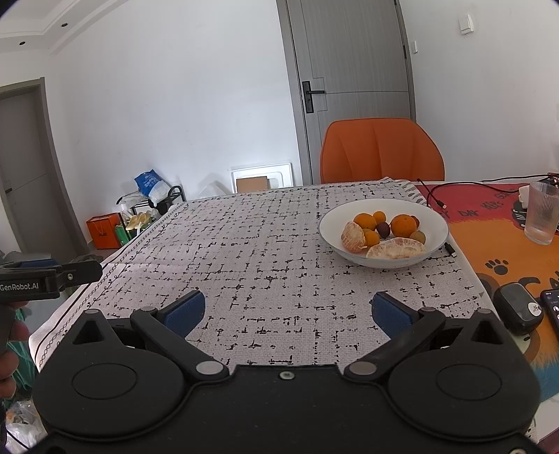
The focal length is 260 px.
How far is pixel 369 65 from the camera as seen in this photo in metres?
1.469

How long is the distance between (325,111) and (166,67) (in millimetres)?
1283

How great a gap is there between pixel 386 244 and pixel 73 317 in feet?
1.700

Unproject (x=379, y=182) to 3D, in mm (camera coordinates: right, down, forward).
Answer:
(242, -126, 647)

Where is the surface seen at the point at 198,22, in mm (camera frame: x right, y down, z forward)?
(-660, -1552, 1389)

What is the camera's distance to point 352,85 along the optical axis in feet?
5.085

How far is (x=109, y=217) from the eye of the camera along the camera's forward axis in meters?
2.048

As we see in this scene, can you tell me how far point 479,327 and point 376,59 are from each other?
1.910 metres

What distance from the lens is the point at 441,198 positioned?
0.531 metres

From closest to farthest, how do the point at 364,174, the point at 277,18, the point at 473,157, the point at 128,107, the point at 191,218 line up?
the point at 191,218
the point at 364,174
the point at 473,157
the point at 277,18
the point at 128,107

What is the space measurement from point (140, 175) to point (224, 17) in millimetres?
1382

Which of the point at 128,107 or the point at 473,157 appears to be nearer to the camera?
the point at 473,157

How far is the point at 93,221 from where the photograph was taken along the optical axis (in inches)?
82.64

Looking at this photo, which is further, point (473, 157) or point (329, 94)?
point (329, 94)

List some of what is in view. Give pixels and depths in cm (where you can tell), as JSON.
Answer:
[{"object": "orange chair", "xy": [383, 149], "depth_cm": 89.0}, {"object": "dark case", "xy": [518, 307]}, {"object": "white bowl", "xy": [336, 217], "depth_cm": 43.8}, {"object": "ribbed glass", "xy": [542, 212]}, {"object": "phone", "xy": [551, 307]}]

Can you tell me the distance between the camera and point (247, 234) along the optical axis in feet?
1.590

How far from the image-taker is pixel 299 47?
57.47 inches

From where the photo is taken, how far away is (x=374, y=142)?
890mm
